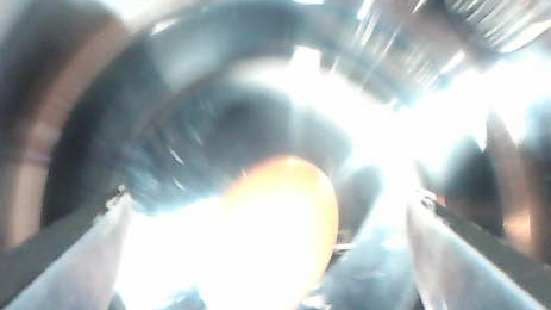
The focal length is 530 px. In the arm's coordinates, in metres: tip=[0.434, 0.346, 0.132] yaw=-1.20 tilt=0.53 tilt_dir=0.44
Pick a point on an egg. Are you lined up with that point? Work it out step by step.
Egg: pixel (255, 287)
Where the gripper would land: (283, 193)
Offset right in the picture ≈ -0.012 m
Offset up in the picture ≈ -0.038 m
Picture right, in the arm's axes = (cos(yaw), sin(yaw)) = (cos(-1.20), sin(-1.20)) = (0.362, -0.932)
Picture up, in the arm's axes = (-sin(yaw), cos(yaw)) = (0.932, 0.362)
Move = offset right × picture right + offset up × picture up = -0.012 × (0.362, -0.932) + (-0.038) × (0.932, 0.362) = (-0.040, -0.003) m
Goal = tip + move = (0.434, 0.346) + (-0.040, -0.003) = (0.394, 0.343) m
Distance to move = √((-0.040)² + (-0.003)²) = 0.040 m
Lined up (within 0.02 m)? 0.040 ≥ 0.02, so no
